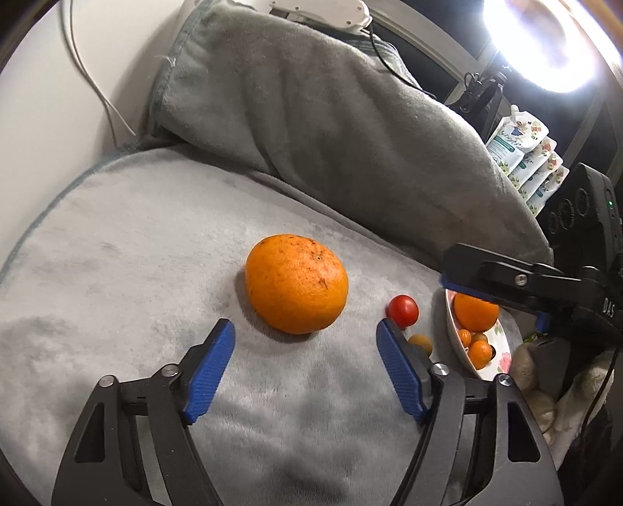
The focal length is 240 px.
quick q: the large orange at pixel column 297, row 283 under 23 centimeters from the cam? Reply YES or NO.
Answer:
YES
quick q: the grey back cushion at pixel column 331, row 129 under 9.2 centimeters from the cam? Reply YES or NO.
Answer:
NO
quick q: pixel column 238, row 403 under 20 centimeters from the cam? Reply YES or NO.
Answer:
YES
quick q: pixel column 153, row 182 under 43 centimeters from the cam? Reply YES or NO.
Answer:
YES
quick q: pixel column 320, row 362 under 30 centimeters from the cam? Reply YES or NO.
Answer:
YES
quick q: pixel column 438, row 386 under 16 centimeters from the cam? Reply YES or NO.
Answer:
YES
